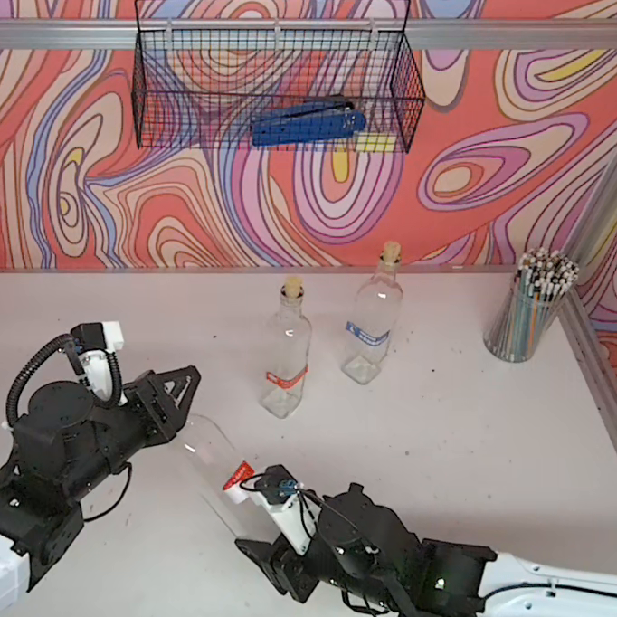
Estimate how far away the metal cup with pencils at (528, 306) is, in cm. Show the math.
True size ≈ 19.9 cm
Opposite edges: (499, 360), (556, 251)
Apparent size = sqrt((556 - 499)^2 + (360 - 251)^2) = 123 px
Focal length ≈ 660 px
Depth = focal length * true size / apparent size = 660 * 19.9 / 123 = 106.8 cm
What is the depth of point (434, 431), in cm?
102.8
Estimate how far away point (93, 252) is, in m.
1.231
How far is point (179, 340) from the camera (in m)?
1.139
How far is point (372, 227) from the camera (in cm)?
120.2
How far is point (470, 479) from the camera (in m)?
0.977
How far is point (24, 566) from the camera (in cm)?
55.2
